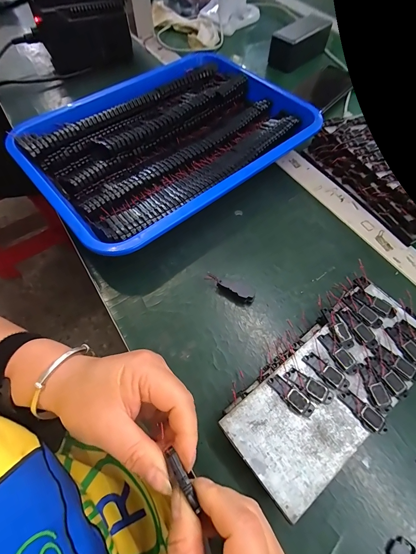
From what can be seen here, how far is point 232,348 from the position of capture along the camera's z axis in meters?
0.28

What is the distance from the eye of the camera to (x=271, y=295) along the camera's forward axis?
306mm

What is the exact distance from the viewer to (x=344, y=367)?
0.783 feet

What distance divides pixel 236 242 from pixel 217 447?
0.21m

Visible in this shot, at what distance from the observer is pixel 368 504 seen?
21.8 centimetres

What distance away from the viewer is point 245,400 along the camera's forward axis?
0.749 ft

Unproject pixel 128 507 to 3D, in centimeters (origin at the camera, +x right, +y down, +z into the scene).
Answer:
(-6.9, 20.0, 24.7)

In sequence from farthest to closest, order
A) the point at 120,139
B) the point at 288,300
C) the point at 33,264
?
the point at 33,264
the point at 120,139
the point at 288,300

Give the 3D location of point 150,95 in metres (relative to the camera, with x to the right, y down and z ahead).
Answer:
(-0.081, -0.255, 0.398)

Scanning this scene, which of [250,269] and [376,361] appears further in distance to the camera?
[250,269]

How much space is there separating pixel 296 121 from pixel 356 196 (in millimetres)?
137

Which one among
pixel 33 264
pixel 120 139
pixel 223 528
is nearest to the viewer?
pixel 223 528

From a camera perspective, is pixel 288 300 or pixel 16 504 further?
pixel 288 300

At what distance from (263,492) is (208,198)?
0.27m

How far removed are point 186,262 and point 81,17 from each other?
469mm

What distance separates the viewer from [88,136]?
37.6cm

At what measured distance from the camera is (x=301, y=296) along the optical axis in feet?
1.00

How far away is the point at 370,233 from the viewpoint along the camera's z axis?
34.8 cm

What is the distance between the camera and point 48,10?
445 mm

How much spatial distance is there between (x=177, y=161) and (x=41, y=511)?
0.35 metres

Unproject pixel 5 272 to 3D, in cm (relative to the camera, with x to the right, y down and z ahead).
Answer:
(-89.5, -1.8, 125.4)

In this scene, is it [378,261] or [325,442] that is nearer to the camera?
[325,442]

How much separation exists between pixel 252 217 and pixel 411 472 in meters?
0.29
